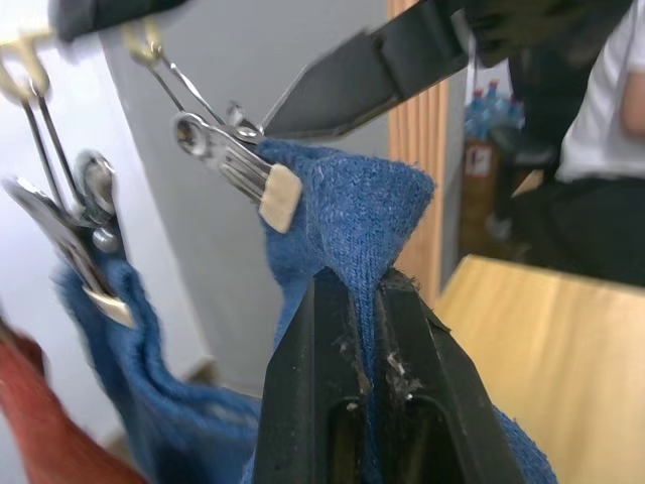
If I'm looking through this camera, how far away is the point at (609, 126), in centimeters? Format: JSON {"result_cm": 85.7}
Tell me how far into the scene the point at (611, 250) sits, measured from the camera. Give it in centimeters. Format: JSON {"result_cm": 83.0}
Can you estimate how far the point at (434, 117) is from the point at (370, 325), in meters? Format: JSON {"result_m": 0.259}
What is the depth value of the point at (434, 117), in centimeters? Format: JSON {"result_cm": 29.6}
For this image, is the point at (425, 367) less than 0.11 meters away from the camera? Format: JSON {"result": true}
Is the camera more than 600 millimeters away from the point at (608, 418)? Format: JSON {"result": false}
